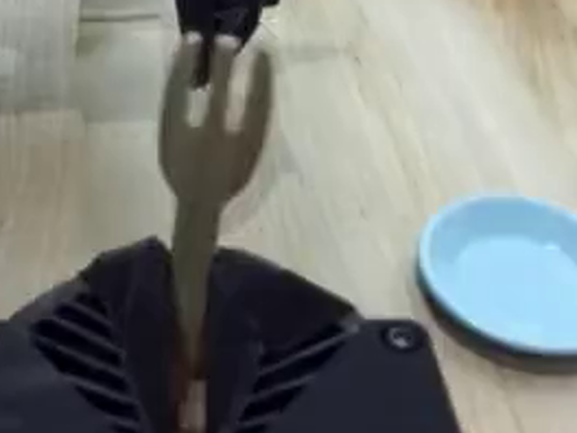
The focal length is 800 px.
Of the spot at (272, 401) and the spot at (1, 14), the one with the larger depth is the spot at (1, 14).
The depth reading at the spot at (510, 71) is 44.8 cm.
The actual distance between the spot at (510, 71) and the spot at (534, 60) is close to 1.9 cm.
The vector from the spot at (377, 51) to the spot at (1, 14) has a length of 22.5 cm.
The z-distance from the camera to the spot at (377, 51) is 46.1 cm.
